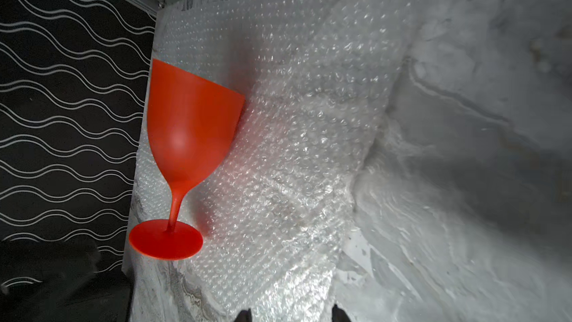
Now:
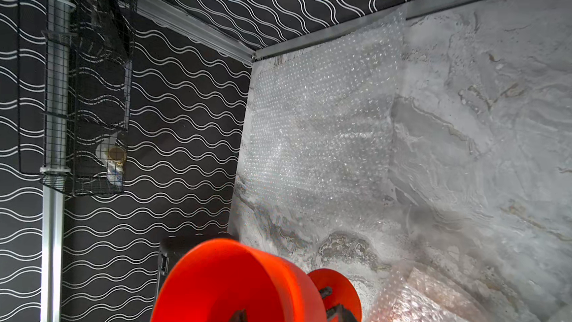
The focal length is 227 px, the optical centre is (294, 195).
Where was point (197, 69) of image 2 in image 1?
[56, 6]
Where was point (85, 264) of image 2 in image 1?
out of view
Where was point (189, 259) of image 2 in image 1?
moved
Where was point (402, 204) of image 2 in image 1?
[385, 287]
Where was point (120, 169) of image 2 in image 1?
out of view
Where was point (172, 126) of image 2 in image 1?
[4, 98]
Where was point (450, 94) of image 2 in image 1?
[505, 47]
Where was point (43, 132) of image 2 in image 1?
out of view
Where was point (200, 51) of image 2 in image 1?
out of view
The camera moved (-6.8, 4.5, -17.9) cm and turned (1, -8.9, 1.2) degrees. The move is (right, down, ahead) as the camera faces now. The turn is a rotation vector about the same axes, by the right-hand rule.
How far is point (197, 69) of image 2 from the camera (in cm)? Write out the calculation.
Same point in image 1: (56, 6)
Lens distortion: small, but non-square pixels can throw off triangulation
Depth ≈ 59.4 cm
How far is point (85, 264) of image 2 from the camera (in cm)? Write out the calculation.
Same point in image 1: out of view, so can't triangulate
Depth ≈ 54.2 cm
